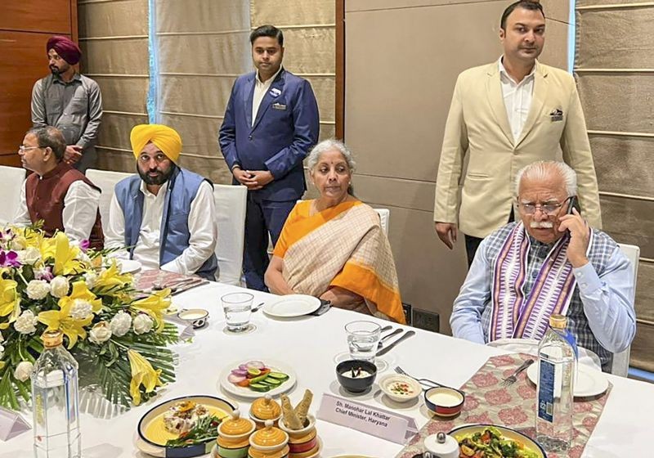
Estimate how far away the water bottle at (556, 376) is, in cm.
122.8
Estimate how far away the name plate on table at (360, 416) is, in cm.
126.2
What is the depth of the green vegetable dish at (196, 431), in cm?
122.5
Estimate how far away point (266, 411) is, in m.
1.165
